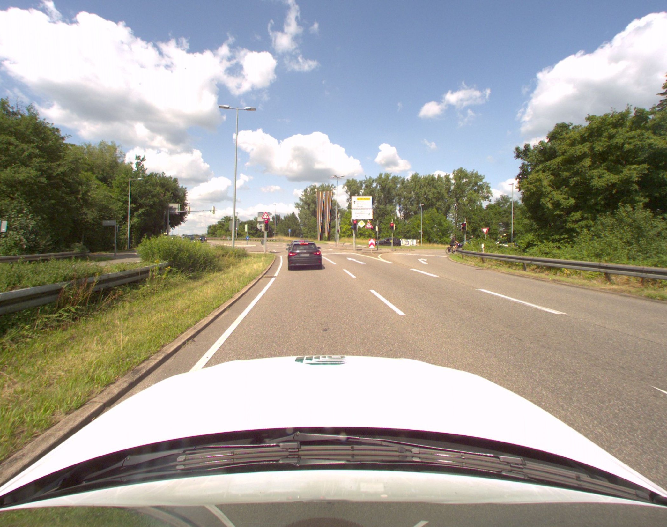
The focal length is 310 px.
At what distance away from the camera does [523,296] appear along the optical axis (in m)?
8.58

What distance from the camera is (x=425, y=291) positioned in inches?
358

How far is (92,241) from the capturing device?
31.0 metres

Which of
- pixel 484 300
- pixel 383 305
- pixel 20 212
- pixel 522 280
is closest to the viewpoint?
pixel 383 305

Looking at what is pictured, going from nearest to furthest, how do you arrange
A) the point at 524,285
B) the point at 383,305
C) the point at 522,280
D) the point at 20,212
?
the point at 383,305, the point at 524,285, the point at 522,280, the point at 20,212

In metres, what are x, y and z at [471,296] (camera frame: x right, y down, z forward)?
(3.56, 0.81, 8.42)

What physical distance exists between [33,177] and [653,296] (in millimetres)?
28867

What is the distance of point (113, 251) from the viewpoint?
32.7 meters

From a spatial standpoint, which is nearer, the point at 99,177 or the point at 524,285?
the point at 524,285

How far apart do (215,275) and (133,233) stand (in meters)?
36.8

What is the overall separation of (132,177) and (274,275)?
35549 millimetres

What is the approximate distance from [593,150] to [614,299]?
18967 millimetres

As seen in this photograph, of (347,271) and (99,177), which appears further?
(99,177)

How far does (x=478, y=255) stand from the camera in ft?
61.2

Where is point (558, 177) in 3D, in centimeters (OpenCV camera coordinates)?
(1618, -621, 2300)

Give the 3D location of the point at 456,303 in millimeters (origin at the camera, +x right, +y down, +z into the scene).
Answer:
(2796, 887, 7419)

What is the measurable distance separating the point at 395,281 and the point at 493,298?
3.63 m

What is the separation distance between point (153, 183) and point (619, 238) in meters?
46.3

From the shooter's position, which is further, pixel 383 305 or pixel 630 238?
pixel 630 238

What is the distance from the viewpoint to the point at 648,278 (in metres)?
9.89

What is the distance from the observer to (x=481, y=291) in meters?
9.19

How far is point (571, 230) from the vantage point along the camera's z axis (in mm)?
24487

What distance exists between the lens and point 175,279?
8293 millimetres
